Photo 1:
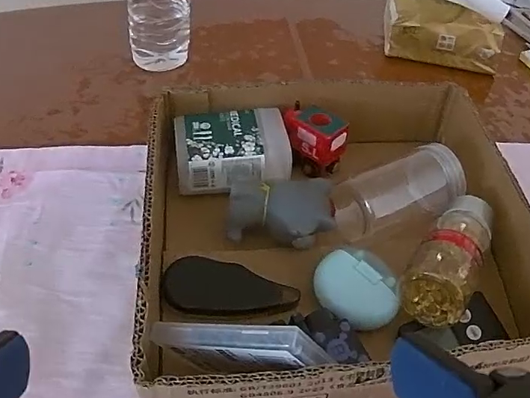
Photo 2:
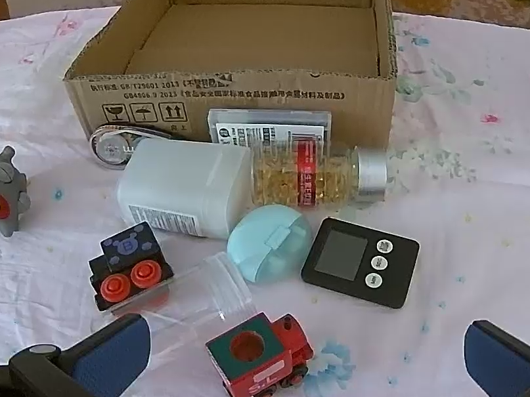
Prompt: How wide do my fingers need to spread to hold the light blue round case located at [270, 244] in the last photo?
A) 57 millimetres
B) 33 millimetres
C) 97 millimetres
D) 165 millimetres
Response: A) 57 millimetres

